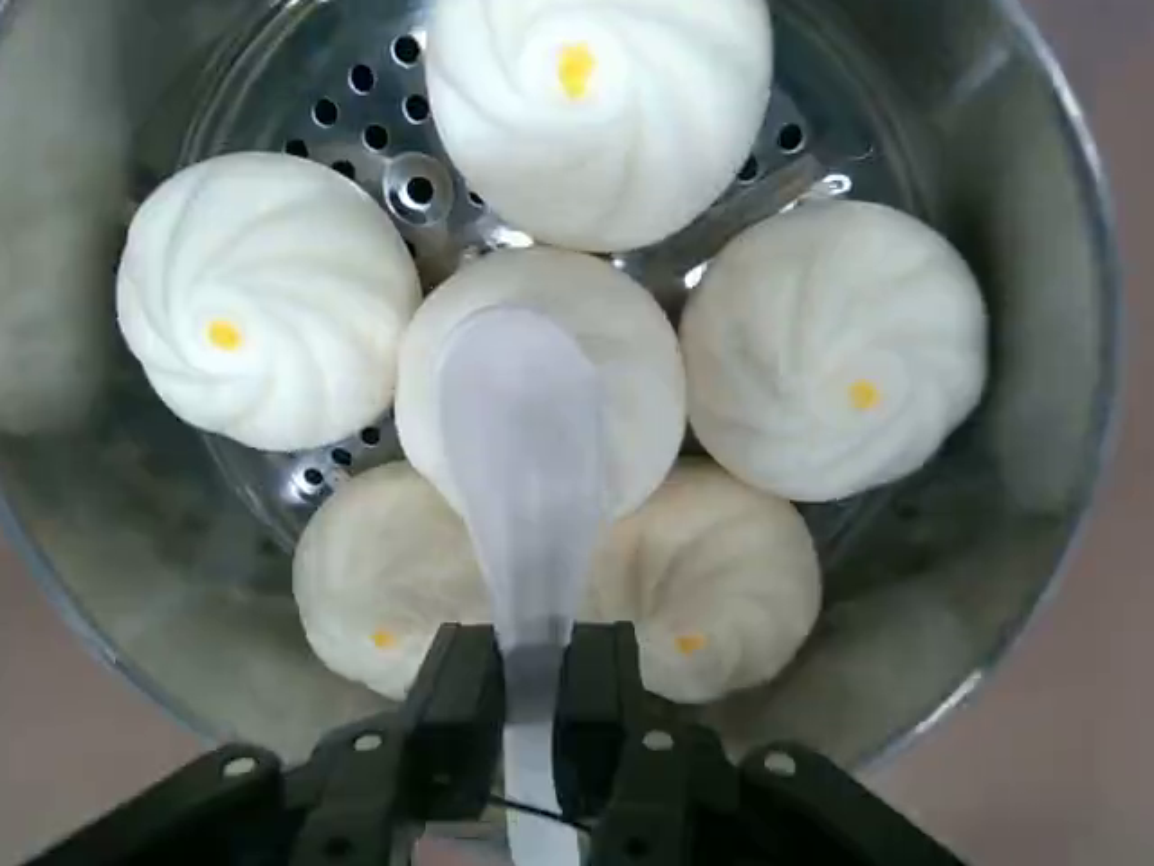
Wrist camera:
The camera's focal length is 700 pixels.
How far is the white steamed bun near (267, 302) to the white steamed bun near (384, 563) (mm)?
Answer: 79 millimetres.
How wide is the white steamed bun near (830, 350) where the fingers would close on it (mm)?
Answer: 71 millimetres.
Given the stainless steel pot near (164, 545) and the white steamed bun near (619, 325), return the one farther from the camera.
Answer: The stainless steel pot.
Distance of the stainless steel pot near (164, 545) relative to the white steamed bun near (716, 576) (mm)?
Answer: 163 millimetres.
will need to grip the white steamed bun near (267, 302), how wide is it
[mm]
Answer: 68 millimetres.
